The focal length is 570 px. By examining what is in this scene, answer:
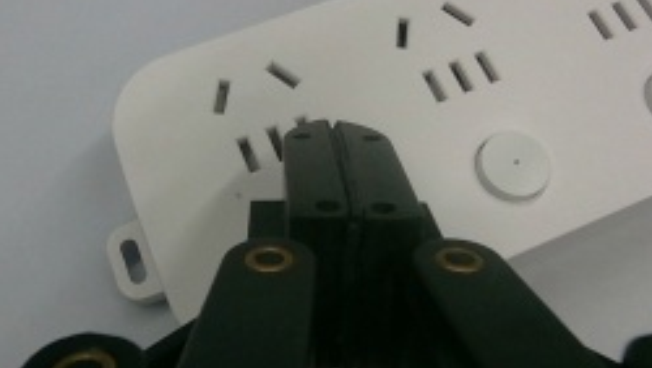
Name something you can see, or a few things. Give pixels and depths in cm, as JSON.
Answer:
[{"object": "strip", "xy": [548, 84], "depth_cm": 12.5}]

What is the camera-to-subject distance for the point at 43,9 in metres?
0.16

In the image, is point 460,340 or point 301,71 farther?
point 301,71

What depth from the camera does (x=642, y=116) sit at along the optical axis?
0.12 meters

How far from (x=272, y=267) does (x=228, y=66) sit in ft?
0.20

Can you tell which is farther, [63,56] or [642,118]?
[63,56]

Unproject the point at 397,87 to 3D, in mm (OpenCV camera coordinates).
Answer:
(15, -20, 122)

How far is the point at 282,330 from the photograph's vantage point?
0.06 meters

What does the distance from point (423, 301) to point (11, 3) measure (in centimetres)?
14.9

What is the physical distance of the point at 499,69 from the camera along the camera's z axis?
125mm

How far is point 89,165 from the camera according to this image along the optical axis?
142 millimetres

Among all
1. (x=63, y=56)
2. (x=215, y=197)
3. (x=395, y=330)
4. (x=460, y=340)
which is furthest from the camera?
(x=63, y=56)

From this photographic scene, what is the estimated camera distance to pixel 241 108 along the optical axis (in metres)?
0.12

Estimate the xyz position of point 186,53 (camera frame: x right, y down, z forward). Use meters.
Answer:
(-0.030, -0.028, 0.121)

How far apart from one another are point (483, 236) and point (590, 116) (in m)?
0.04

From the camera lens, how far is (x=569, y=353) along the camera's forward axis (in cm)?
6.1

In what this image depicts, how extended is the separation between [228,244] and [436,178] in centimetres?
4.3

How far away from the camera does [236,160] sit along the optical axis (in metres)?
0.11
